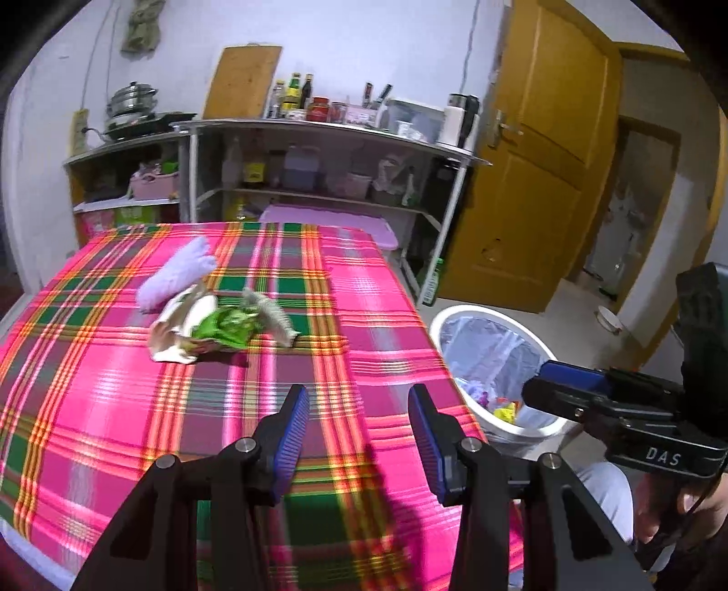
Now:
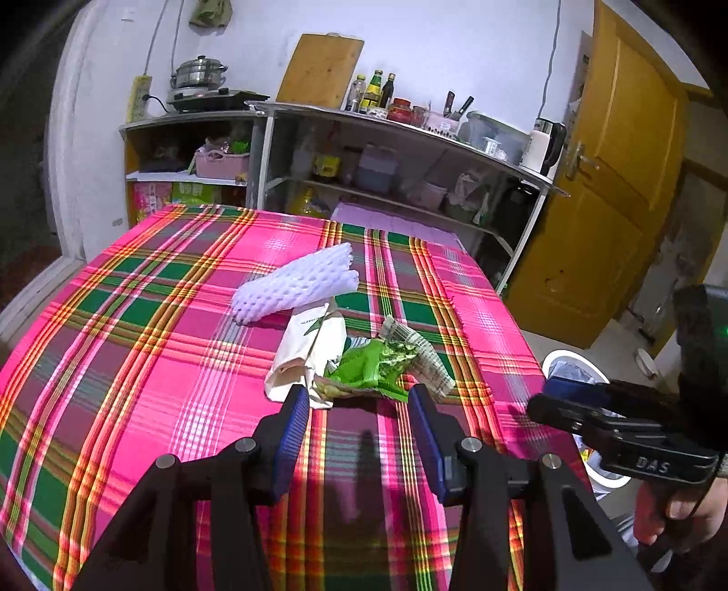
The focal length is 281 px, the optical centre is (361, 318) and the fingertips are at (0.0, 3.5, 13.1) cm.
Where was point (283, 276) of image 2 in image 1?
[165, 270]
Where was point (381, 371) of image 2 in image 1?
[228, 328]
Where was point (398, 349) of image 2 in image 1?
[243, 311]
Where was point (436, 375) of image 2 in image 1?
[280, 329]
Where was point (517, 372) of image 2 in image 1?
[386, 325]
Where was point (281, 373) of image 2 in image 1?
[162, 341]
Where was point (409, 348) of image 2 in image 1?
[252, 309]
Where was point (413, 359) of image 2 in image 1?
[258, 318]
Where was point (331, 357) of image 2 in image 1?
[194, 324]
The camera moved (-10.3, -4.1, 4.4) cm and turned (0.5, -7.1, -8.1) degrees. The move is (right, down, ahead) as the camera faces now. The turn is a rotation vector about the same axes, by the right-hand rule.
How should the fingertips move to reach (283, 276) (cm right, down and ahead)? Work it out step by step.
In image 1: (165, 270)
Lens distortion: too large to triangulate
Depth by eye: about 21.4 cm
Right of the camera: about -6.1 cm
Down from the camera: about -3.3 cm
From the fingertips = (right, down, depth) - fingertips = (-6.1, -3.3, 21.4) - (0.0, 3.5, 13.1) = (-6.1, -6.8, 8.3) cm
Between the fingers? no
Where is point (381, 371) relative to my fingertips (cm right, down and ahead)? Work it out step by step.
In image 1: (228, 328)
Lens distortion: too large to triangulate
Depth by eye: about 17.9 cm
Right of the camera = (x - centre x) * depth / focal length = (381 - 361) * 17.9 / 281 = 1.3 cm
Down from the camera = (y - centre y) * depth / focal length = (371 - 318) * 17.9 / 281 = 3.4 cm
From the fingertips = (right, down, depth) - fingertips = (1.3, 3.4, 17.9) - (0.0, 3.5, 13.1) = (1.3, -0.1, 4.8) cm
Between the fingers? no
